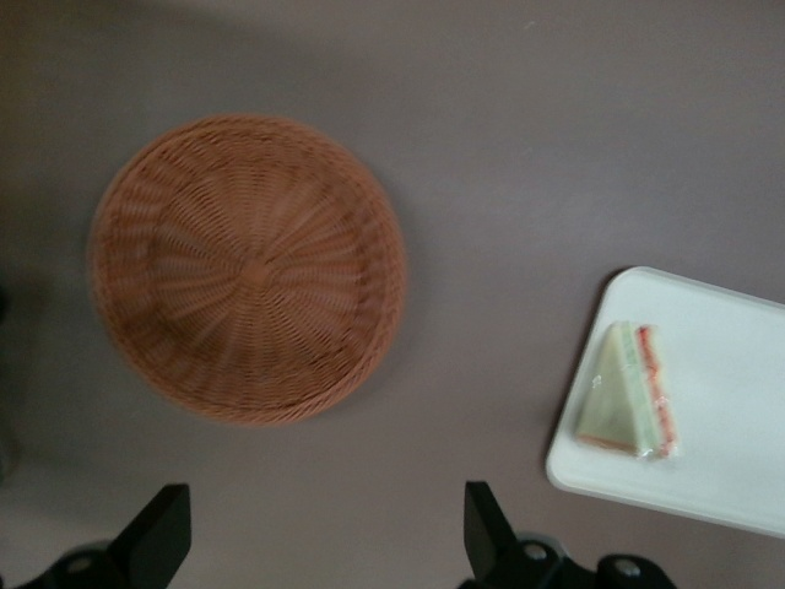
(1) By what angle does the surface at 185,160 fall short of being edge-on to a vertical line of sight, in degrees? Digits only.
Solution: 28
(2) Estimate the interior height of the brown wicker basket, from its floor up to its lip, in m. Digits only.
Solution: 0.047
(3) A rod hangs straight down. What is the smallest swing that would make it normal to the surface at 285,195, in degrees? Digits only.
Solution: 4
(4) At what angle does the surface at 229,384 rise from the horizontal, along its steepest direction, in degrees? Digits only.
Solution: 49
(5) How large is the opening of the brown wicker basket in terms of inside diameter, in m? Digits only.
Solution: 0.274
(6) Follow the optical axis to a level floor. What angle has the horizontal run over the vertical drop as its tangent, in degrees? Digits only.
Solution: 10
